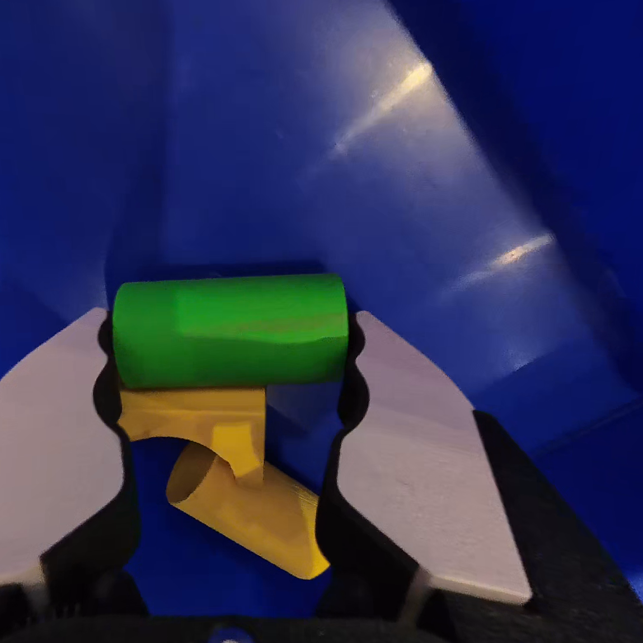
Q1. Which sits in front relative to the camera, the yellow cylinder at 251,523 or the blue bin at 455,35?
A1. The blue bin.

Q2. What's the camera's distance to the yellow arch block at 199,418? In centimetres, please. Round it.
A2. 12 centimetres.

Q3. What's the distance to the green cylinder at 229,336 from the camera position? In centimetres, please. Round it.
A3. 11 centimetres.

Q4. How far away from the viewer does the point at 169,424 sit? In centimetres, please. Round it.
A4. 12 centimetres.

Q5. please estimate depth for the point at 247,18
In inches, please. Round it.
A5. 4 inches.

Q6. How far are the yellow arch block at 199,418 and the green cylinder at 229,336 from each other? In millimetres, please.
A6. 28 millimetres.

